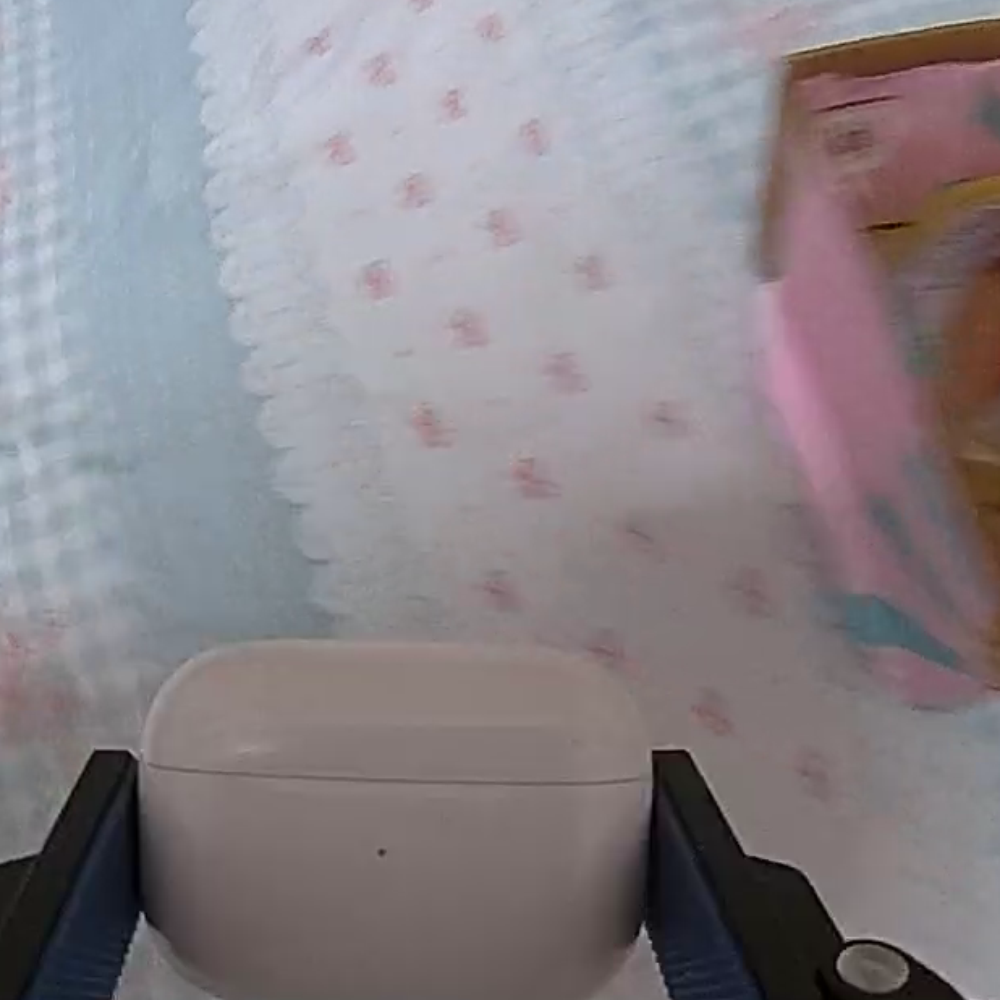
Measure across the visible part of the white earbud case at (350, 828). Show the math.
Real size ≈ 5.1 cm
Edge pixels: (139, 823), (647, 836)
Apparent size = √((647 − 139)² + (836 − 823)²) = 508 px
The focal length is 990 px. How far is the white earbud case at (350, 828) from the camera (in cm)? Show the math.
Distance from the camera = focal length × real size ÷ apparent size = 990 × 5.1 ÷ 508 = 9.9 cm
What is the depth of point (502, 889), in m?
0.090
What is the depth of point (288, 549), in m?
0.320
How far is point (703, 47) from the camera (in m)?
0.329
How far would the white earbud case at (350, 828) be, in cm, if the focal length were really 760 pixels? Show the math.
Distance from the camera = focal length × real size ÷ apparent size = 760 × 5.1 ÷ 508 = 7.6 cm
